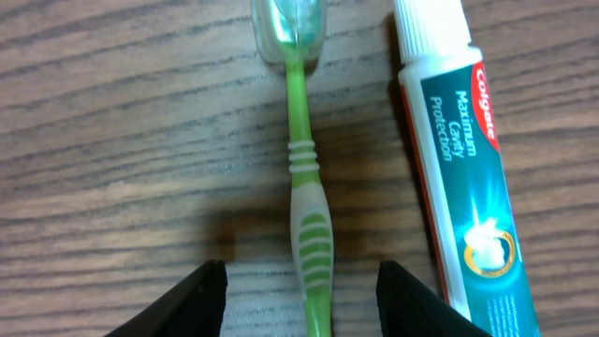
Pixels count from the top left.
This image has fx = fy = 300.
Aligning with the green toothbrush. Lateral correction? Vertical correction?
1 mm to the left and 73 mm up, roughly.
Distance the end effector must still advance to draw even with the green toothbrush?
Looks like 14 mm.
